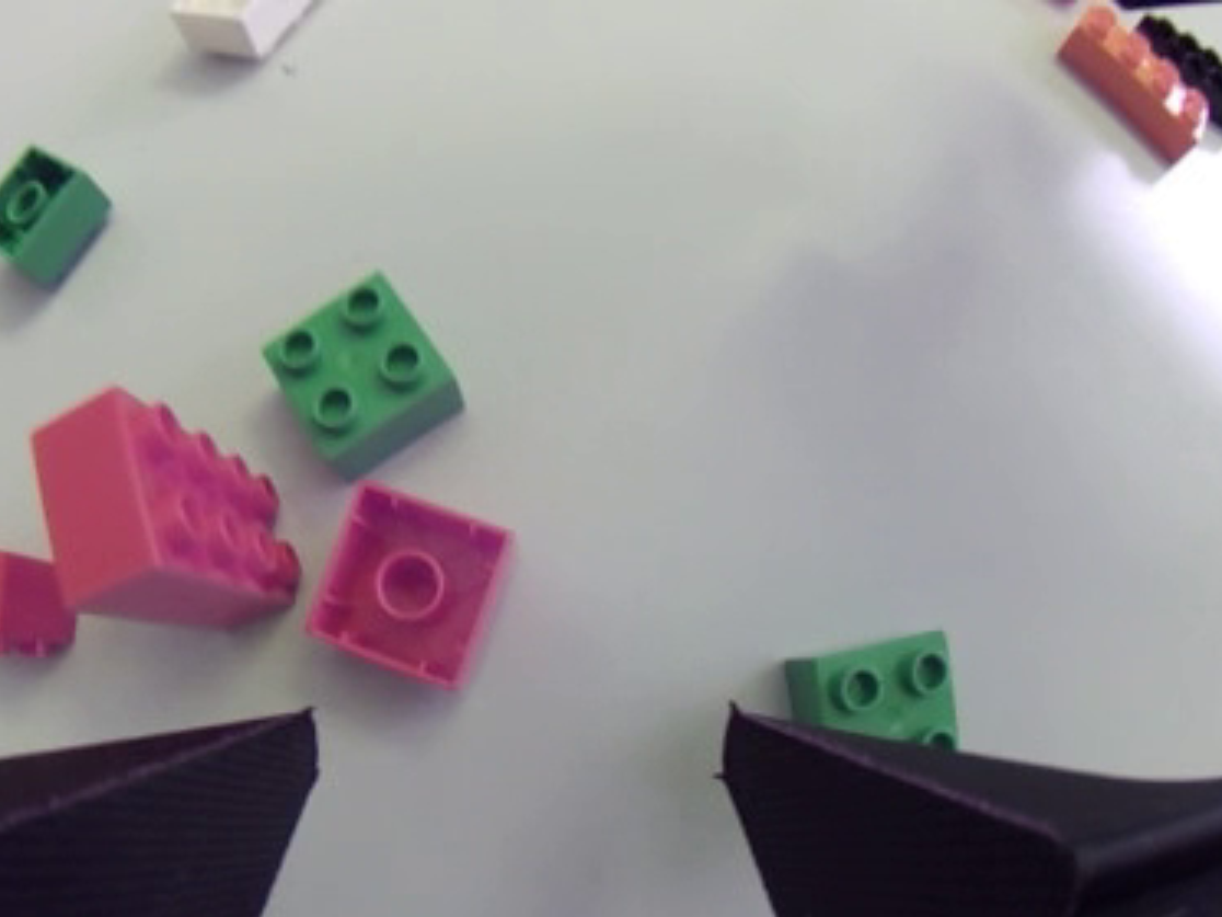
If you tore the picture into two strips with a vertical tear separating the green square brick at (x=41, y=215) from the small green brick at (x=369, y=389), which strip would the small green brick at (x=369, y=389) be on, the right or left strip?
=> Right.
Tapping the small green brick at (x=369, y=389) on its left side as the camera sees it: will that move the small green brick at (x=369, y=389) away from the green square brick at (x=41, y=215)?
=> Yes.
